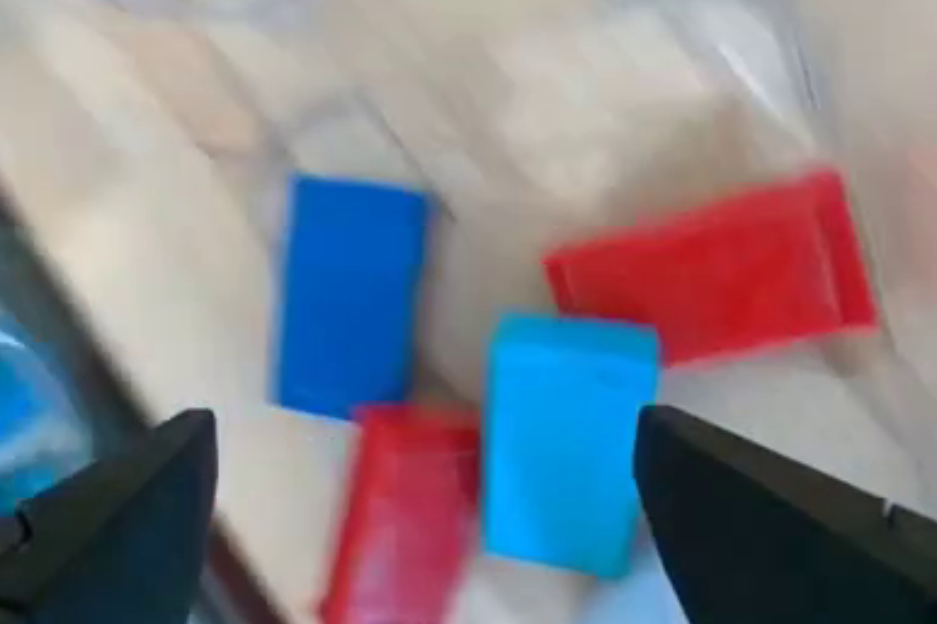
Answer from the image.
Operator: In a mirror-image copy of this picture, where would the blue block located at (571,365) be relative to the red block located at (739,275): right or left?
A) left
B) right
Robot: B
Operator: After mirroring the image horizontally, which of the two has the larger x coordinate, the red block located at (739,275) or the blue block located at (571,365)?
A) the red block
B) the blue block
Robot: B
